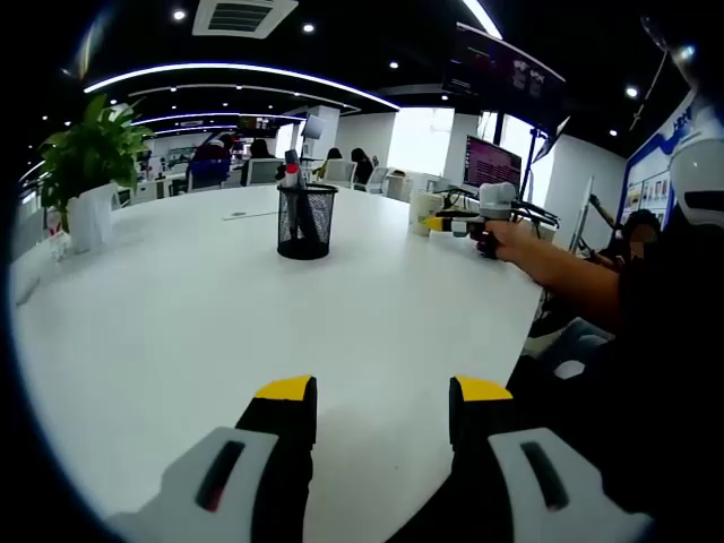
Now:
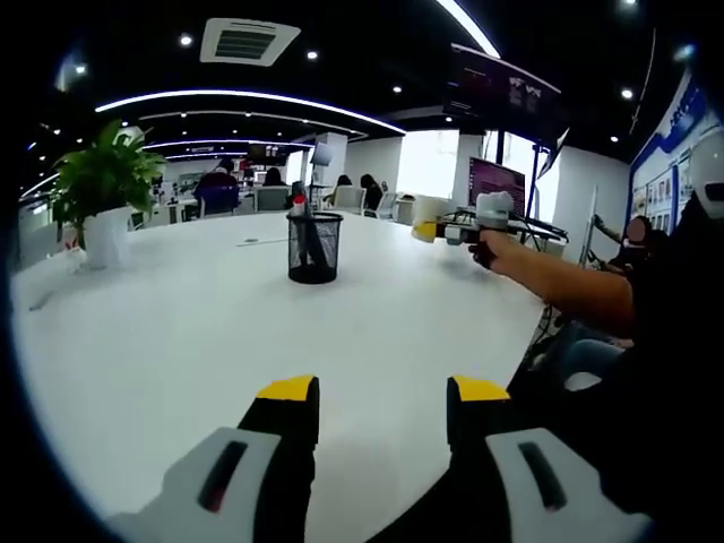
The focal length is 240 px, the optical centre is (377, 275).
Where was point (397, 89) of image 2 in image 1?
[394, 65]
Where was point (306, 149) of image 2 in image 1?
[296, 122]
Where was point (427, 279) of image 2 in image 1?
[422, 259]
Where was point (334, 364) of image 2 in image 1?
[328, 347]
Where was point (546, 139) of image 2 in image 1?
[546, 125]
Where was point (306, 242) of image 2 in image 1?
[297, 215]
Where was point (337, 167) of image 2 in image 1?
[328, 141]
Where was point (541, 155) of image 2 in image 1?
[538, 140]
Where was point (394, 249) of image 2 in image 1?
[386, 224]
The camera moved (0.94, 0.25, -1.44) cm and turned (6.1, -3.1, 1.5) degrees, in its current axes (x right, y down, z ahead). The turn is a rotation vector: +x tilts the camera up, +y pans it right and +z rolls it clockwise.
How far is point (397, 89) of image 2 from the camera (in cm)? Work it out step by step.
In image 1: (394, 65)
Lens distortion: too large to triangulate
Depth by eye ≈ 317.6 cm
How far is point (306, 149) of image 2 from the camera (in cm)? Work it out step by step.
In image 1: (296, 122)
Lens distortion: too large to triangulate
Depth by eye ≈ 577.7 cm
